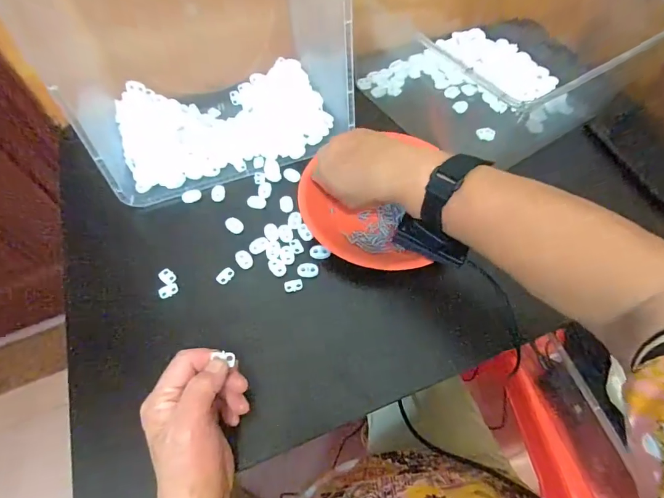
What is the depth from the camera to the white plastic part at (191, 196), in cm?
45.4
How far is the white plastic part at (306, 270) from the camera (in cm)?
40.3
